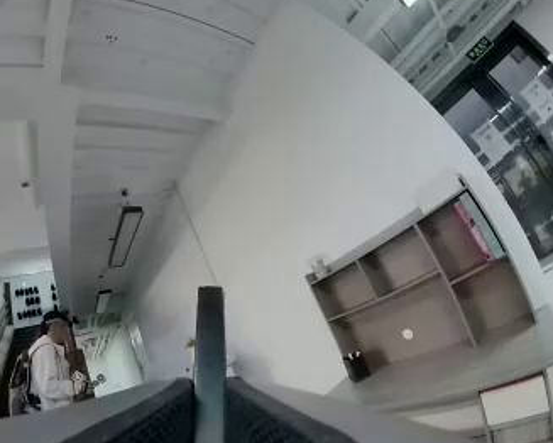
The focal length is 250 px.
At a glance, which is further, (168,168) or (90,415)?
(168,168)

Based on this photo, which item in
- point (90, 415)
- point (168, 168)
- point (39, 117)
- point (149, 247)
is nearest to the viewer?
point (90, 415)

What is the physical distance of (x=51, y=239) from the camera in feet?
5.96

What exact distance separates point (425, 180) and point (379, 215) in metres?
0.25

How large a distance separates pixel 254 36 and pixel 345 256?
5.122 ft

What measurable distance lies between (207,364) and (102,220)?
112.91 inches

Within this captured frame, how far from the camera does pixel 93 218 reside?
2.23 m

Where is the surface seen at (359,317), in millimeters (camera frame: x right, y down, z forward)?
(443, 478, 1289)

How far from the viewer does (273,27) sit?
1.53m

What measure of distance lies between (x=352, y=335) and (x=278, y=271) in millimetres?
591

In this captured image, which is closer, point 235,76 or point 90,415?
point 90,415

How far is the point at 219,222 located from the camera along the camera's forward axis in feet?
6.70

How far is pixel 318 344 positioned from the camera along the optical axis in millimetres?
1429

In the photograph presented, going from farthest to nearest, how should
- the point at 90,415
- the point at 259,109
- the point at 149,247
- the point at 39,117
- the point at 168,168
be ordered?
1. the point at 149,247
2. the point at 168,168
3. the point at 259,109
4. the point at 39,117
5. the point at 90,415

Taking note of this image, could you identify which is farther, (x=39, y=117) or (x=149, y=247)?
(x=149, y=247)

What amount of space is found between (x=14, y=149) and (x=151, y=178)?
1986mm

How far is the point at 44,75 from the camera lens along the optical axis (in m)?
0.91

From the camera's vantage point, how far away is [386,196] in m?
1.18

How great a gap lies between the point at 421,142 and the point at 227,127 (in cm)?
133.7

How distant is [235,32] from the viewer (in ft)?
5.09

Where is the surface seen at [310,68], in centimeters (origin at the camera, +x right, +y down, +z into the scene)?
(21.7, -85.2, 139.2)

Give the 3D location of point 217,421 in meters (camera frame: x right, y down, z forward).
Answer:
(-0.021, 0.085, 0.087)

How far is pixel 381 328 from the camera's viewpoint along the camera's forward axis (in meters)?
1.21
